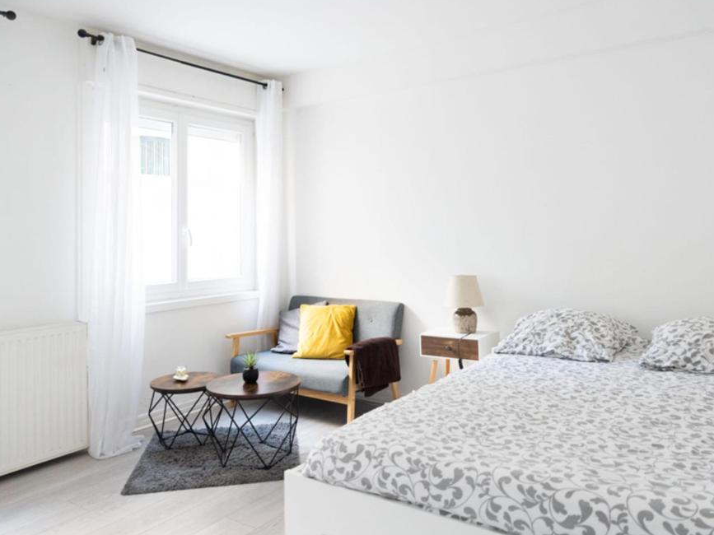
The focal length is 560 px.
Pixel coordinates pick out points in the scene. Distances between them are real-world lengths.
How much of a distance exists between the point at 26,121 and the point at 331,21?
1.88 metres

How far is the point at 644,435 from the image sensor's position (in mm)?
1853

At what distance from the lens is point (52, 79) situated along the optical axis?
3.35 metres

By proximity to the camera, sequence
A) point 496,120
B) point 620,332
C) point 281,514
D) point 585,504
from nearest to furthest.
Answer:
point 585,504, point 281,514, point 620,332, point 496,120

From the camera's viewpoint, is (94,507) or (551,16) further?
(551,16)

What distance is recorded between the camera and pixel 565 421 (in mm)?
2006

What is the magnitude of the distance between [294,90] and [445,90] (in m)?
1.36

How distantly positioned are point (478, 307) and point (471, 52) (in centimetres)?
173

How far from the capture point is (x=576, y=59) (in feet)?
11.4

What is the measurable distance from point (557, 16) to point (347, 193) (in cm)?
195

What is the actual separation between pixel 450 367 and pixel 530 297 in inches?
31.0

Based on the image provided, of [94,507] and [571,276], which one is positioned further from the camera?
[571,276]

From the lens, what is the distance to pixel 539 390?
2.44 m

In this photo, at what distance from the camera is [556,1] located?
3224mm

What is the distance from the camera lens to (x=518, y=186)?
3729 mm

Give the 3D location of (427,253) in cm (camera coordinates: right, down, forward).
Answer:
(52, -10, 415)

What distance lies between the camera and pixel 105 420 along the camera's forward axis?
11.2 ft

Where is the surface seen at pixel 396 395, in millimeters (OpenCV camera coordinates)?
(290, 937, 4114)

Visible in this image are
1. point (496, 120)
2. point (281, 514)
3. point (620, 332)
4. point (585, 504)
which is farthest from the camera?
point (496, 120)

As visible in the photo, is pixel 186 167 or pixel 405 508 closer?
pixel 405 508

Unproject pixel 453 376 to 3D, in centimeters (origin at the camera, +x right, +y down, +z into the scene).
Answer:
(47, 53, 273)

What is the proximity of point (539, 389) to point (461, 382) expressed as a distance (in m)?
0.34

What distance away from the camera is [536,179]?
365cm
